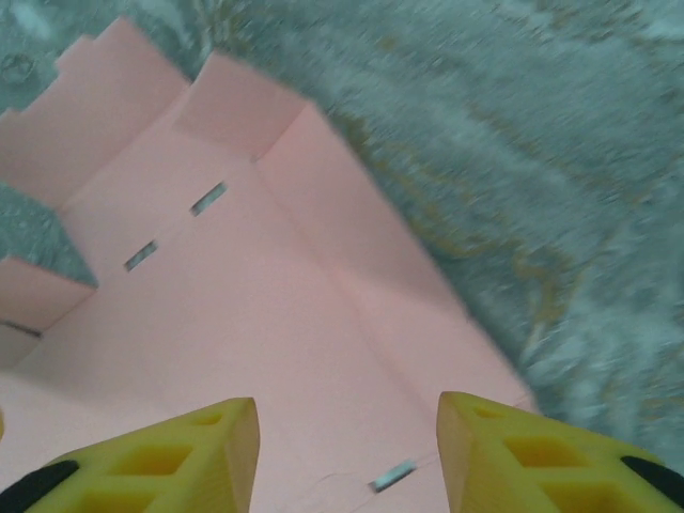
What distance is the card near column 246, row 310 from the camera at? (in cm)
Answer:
19
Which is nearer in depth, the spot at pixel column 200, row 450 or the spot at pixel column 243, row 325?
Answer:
spot at pixel column 200, row 450
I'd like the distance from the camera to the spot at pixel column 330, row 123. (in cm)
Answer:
18
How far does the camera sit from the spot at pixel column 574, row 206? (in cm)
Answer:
16
